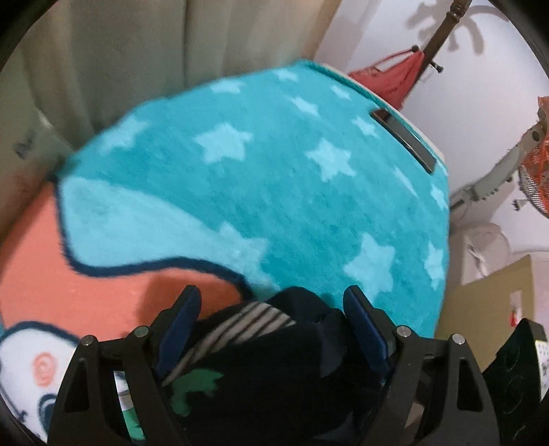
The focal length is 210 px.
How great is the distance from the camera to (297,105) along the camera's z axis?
9.55 inches

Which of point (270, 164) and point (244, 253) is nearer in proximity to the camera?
point (244, 253)

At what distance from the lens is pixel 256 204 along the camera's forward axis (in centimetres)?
15.7

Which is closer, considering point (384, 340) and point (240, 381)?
point (384, 340)

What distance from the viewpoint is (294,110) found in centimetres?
23.5

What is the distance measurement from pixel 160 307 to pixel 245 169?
12.3 cm

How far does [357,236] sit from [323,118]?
0.556 ft

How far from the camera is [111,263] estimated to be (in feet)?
0.355

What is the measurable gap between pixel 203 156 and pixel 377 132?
26.3 cm

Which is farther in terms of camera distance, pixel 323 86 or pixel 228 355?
pixel 323 86

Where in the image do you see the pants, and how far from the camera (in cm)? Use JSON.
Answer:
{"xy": [274, 357], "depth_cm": 9.8}

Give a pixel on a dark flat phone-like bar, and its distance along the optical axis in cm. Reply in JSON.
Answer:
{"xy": [403, 138], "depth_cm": 29.6}

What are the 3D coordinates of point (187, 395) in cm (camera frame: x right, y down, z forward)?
(-4.5, 8.9, 8.0)

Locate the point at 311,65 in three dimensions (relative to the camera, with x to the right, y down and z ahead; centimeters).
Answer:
(8.6, -36.2, 35.5)

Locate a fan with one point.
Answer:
[535,171]

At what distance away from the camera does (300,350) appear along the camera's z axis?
0.332ft

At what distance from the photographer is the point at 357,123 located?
0.880ft

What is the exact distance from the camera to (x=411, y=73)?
43.0 cm

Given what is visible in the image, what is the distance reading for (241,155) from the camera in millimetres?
176

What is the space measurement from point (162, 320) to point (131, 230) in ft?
0.258
